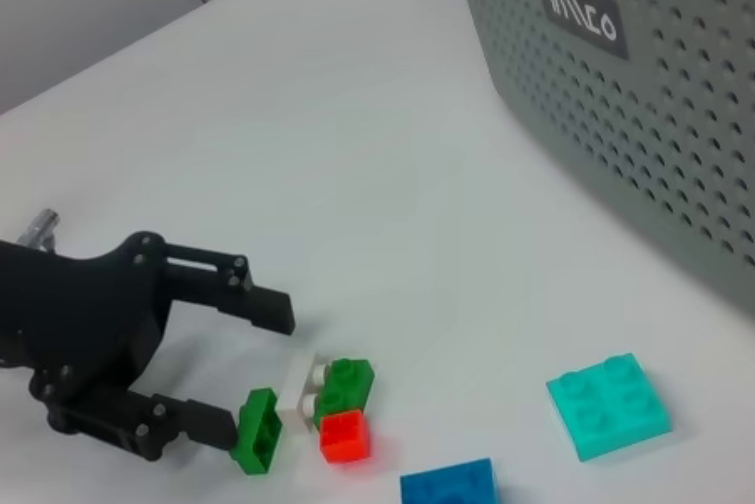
Tell me the width of the teal block located at (610, 406) in the real world.
a. 0.032 m
b. 0.017 m

a.

Tell me the width of the red block located at (345, 434) in the real world.
a. 0.079 m
b. 0.038 m
c. 0.018 m
d. 0.167 m

c.

how far away is the teal block located at (610, 406) from the camera in this shot
a. 0.346 m
b. 0.194 m

a.

Estimate how far from the lens the red block located at (345, 434) is.
a. 0.379 m
b. 0.538 m
c. 0.267 m
d. 0.764 m

a.

What's the straight distance from the teal block located at (610, 406) over to the red block located at (345, 434)?
a. 0.096 m
b. 0.144 m

a.

